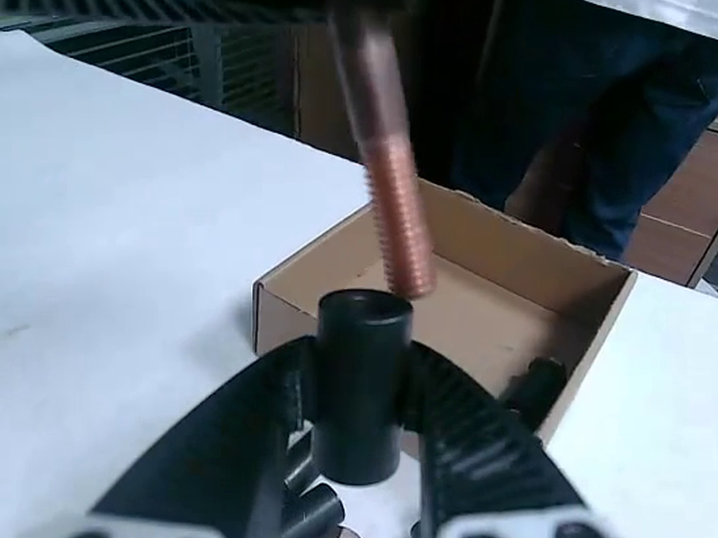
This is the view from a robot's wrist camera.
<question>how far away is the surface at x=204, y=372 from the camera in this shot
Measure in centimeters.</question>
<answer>31.0 centimeters</answer>
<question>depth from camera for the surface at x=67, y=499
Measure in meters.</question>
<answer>0.250 meters</answer>
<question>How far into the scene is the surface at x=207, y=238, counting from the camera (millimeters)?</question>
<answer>403 millimeters</answer>
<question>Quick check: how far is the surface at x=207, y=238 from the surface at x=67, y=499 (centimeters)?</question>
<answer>19.3 centimeters</answer>
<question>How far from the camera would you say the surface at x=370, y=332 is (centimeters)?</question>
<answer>12.3 centimeters</answer>
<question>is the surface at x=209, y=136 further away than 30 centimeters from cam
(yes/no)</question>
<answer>Yes</answer>
